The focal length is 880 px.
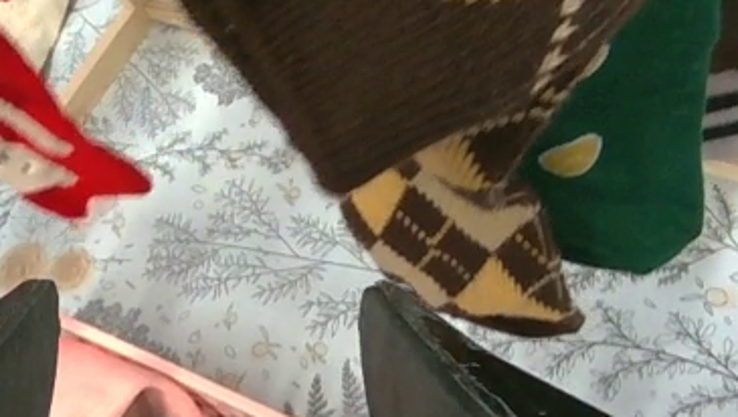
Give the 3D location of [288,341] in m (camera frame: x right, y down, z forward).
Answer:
(-0.045, 0.071, 0.471)

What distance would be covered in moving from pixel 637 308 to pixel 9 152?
11.54 inches

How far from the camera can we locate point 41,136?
0.30 meters

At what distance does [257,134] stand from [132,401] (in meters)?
0.22

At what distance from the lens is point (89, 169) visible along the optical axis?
0.32 m

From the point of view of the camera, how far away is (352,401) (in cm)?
44.7

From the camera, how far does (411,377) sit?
0.11 metres

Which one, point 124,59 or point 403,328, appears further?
point 124,59

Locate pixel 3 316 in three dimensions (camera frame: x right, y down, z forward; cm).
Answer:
(-5.1, 1.5, 11.6)

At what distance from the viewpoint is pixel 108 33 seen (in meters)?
0.59

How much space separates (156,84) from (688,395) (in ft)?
1.22

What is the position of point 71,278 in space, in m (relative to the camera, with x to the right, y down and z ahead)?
(-0.187, 0.044, 0.530)

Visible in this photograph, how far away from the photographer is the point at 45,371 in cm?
12.9

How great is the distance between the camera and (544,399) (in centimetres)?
9.8

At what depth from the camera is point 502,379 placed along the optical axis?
10.3cm

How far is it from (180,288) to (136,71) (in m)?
0.18

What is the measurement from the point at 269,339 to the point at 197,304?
0.05 meters

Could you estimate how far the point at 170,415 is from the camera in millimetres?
385

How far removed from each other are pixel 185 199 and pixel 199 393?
17.9cm
